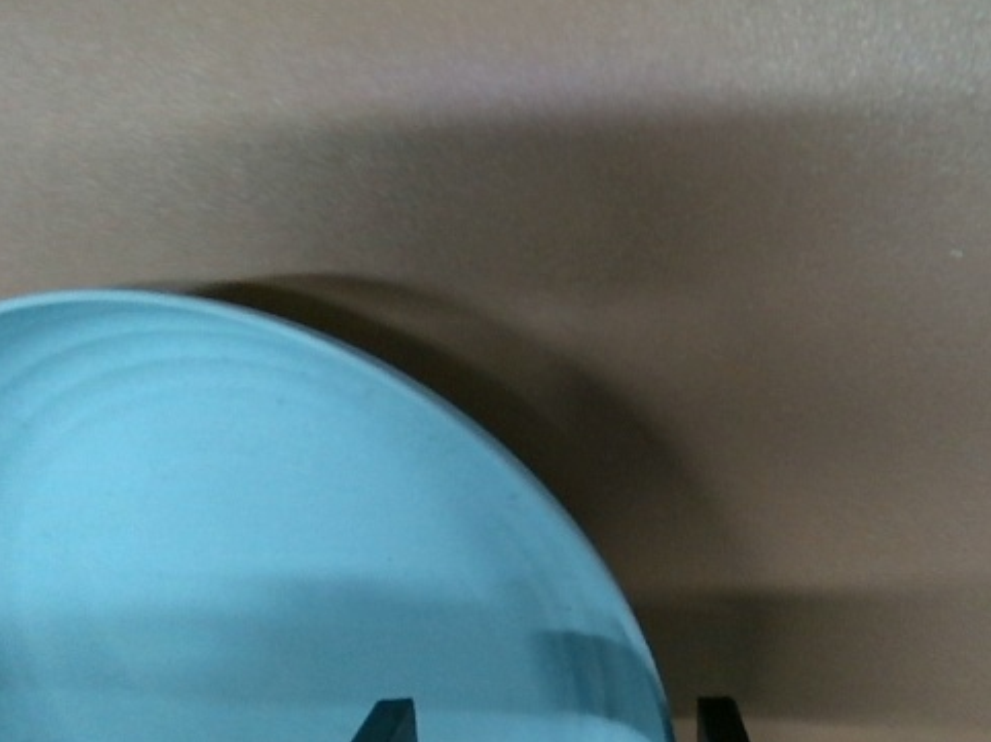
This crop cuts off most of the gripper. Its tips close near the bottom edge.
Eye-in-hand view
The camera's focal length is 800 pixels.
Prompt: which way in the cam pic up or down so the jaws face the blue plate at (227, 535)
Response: up

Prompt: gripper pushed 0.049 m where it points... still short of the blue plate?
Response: No.

